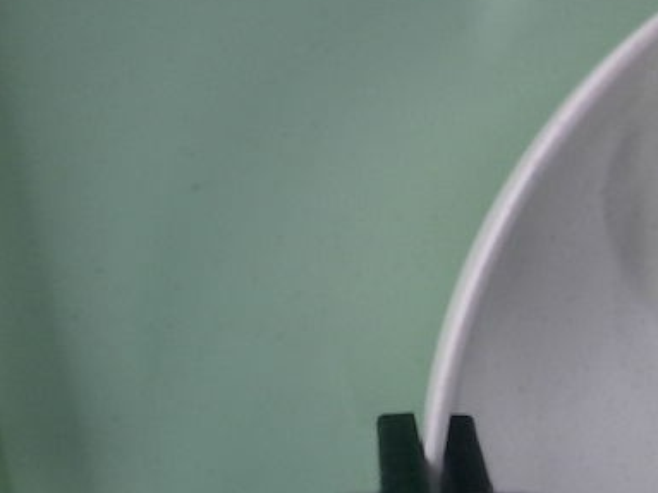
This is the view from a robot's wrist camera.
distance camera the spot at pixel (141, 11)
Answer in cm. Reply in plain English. The depth of the spot at pixel (141, 11) is 15.6 cm.
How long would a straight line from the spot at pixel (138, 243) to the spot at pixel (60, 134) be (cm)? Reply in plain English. Going straight from the spot at pixel (138, 243) to the spot at pixel (60, 134) covers 2.5 cm.
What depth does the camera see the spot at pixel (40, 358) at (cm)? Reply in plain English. The camera depth at the spot at pixel (40, 358) is 15.8 cm.
